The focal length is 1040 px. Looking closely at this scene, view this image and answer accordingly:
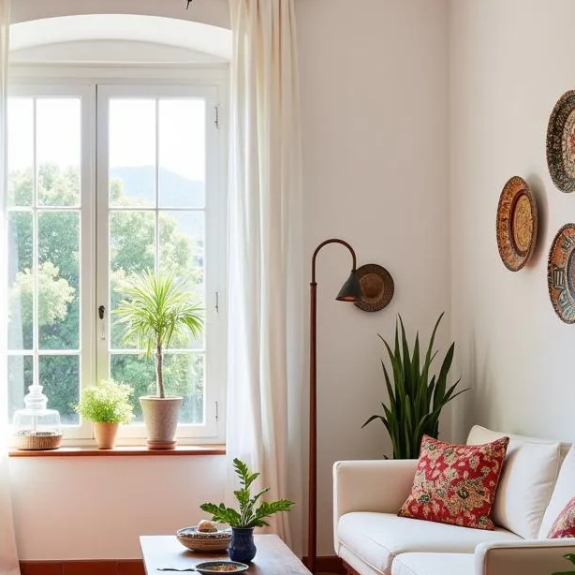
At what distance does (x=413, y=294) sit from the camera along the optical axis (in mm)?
5512

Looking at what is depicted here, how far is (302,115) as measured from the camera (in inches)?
215

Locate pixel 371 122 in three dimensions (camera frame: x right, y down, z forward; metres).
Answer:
(0.43, -0.86, 5.53)

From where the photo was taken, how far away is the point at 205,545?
3767mm

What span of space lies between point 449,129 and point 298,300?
48.0 inches

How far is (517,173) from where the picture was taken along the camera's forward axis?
4.75 meters

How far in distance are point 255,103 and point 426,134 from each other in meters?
0.93

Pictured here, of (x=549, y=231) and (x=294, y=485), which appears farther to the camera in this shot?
(x=294, y=485)

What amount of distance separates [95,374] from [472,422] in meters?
1.99

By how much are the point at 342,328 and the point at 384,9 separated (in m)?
1.68

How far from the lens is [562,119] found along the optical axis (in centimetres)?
423

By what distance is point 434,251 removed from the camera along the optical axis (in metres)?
5.55

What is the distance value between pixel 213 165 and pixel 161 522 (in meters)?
1.95

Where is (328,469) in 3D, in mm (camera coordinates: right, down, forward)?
(211, 944, 5387)

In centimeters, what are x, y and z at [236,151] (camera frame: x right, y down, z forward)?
(-26, -69, 532)

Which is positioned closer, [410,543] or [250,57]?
[410,543]

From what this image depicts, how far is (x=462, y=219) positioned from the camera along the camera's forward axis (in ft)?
17.8

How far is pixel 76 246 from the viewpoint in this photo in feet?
18.4

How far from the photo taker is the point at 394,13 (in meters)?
5.58

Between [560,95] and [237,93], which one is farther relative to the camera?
[237,93]

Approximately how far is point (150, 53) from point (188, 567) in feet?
10.4
